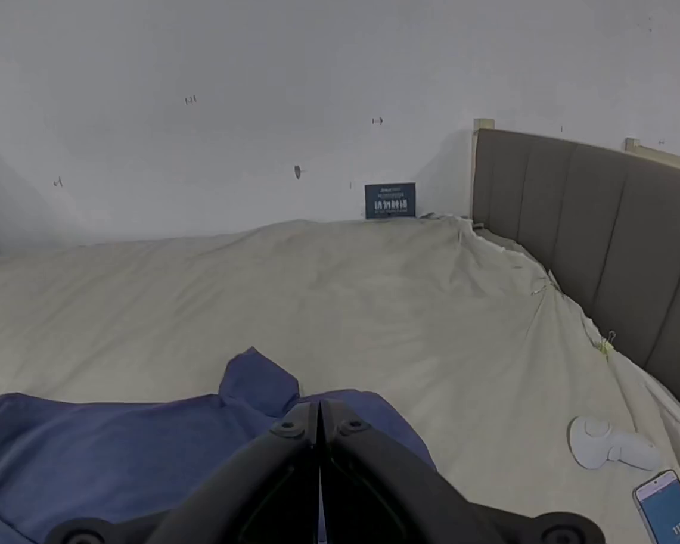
Q: In this picture, how far from the camera is point (x=375, y=317), in inches? Tell me briefly.
A: In camera coordinates, point (x=375, y=317) has a depth of 23.2 inches.
Q: I'd like to know which is nearer the camera: point (x=109, y=181) or point (x=282, y=378). Tell me briefly.
A: Between point (x=109, y=181) and point (x=282, y=378), the lens is nearest to point (x=282, y=378).
Q: Estimate the true distance between point (x=109, y=181) and point (x=282, y=378). [inches] Tell me briefly.
A: A straight line from point (x=109, y=181) to point (x=282, y=378) would be 43.5 inches long.
Q: Compute the depth of point (x=331, y=243) in camera coordinates. [inches] Tell me briefly.
A: Point (x=331, y=243) lies at roughly 36.3 inches from the camera.
Q: What depth does the camera see point (x=93, y=215) at, in inches? Tell me briefly.
A: From the lens, point (x=93, y=215) is about 42.7 inches away.
Q: does point (x=216, y=161) sit closer to the lens than point (x=130, y=372) does
Yes or no?
A: No.
Q: How far apart, point to point, are point (x=130, y=372) and point (x=93, y=215), in inches? Tell me briefly.
A: The distance separating point (x=130, y=372) and point (x=93, y=215) is roughly 37.8 inches.
Q: how far is point (x=375, y=317) from point (x=331, y=243) in real life
[inches] Tell me briefly.
A: The real-world distance between point (x=331, y=243) and point (x=375, y=317) is approximately 14.9 inches.
